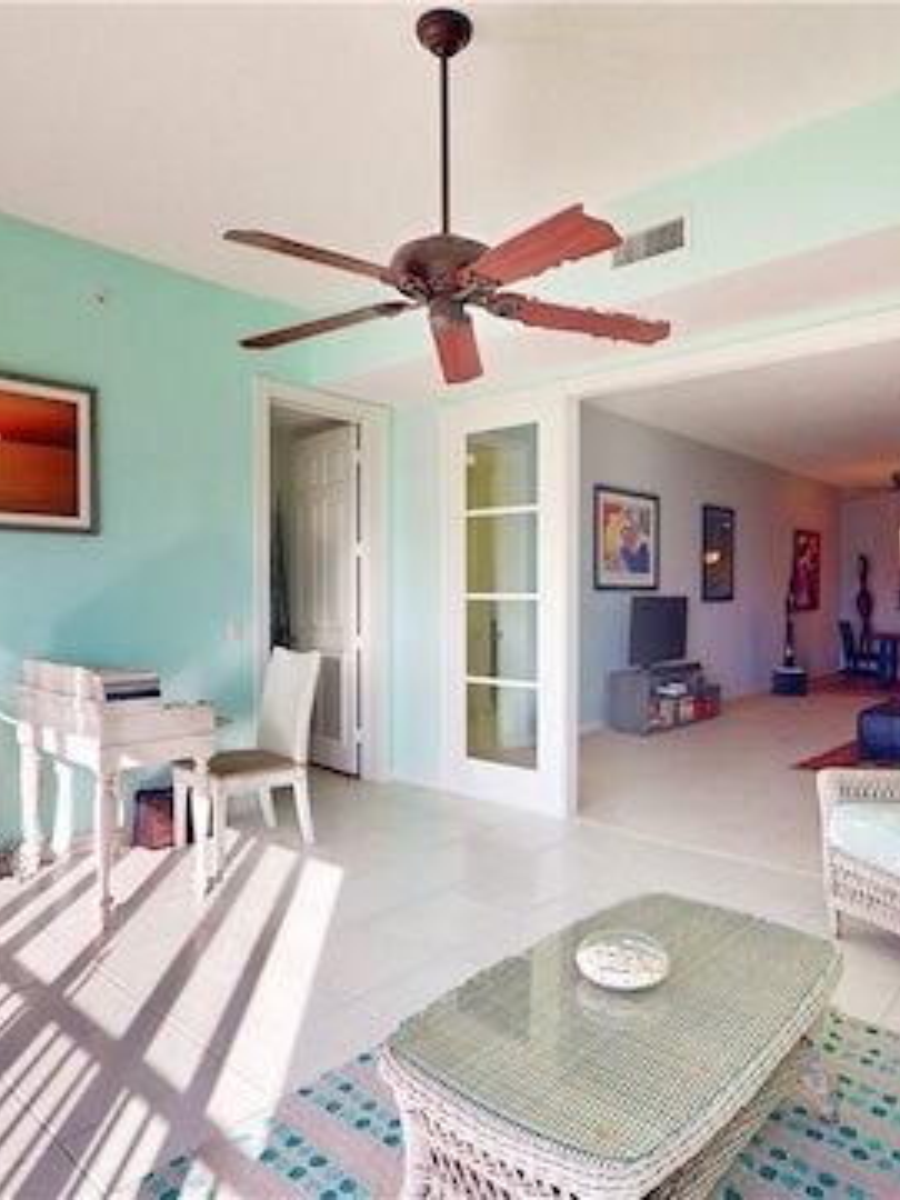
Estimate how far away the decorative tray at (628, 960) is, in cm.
170.0
